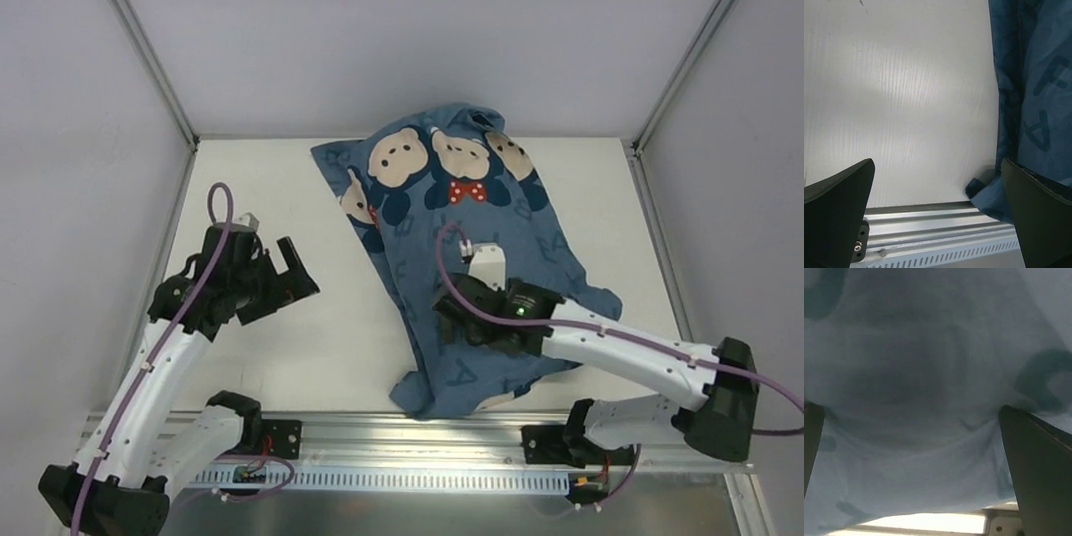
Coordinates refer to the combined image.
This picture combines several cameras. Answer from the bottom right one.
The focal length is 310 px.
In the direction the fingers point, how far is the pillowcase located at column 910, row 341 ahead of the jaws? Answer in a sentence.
Only counting the approach direction, the pillowcase located at column 910, row 341 is forward of the fingertip plane by 0.012 meters.
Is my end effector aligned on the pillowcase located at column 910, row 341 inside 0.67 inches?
No.
